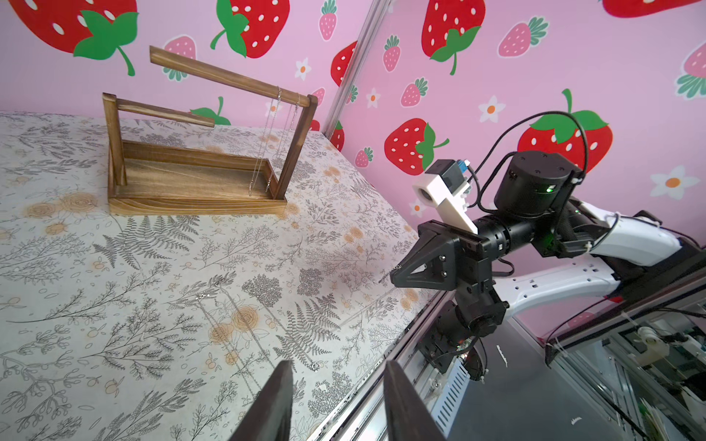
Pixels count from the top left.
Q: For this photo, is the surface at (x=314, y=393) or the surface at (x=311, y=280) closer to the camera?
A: The surface at (x=314, y=393).
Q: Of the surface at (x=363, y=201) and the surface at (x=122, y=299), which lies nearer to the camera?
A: The surface at (x=122, y=299).
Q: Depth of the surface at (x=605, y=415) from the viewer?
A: 593 mm.
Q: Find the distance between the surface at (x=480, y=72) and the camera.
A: 659 mm.
